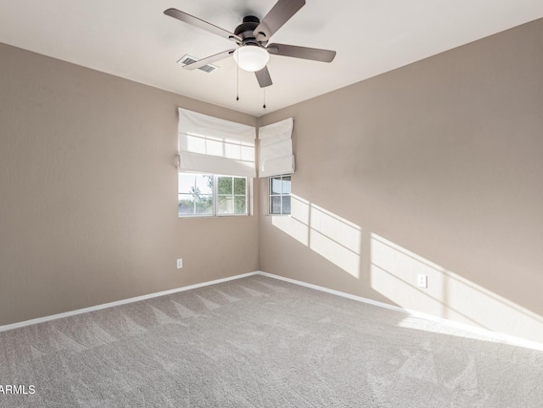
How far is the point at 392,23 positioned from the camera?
2564 millimetres

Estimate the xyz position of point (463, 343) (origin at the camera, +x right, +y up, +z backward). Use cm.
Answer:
(158, -115, -255)

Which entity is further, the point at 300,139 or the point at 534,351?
the point at 300,139

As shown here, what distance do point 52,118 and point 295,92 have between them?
2722 mm

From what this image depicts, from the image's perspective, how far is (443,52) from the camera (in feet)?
9.83

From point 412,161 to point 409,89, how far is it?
767 millimetres

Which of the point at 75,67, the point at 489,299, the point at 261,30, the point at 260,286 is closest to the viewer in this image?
the point at 261,30

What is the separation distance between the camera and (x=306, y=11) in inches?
94.9

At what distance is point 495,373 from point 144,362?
2.45 meters

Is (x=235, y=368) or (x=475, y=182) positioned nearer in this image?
(x=235, y=368)

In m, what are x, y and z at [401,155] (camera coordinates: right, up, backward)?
(1.40, 0.52, -3.33)

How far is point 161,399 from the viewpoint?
5.99 ft

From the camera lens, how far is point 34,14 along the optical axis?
2.45 metres

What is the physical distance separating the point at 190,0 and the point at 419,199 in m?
2.71

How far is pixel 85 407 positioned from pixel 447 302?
3012 millimetres

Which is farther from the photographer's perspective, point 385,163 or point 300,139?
point 300,139

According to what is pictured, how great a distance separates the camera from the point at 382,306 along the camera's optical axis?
3461 millimetres

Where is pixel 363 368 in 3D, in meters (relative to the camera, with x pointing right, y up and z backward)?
(0.64, -1.15, -2.16)

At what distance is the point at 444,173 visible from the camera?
3.00 meters

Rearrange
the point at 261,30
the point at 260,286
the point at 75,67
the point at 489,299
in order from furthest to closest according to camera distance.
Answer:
the point at 260,286 > the point at 75,67 > the point at 489,299 > the point at 261,30

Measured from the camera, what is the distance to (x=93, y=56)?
311cm

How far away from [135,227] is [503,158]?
12.5ft

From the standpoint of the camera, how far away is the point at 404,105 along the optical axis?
3.30m
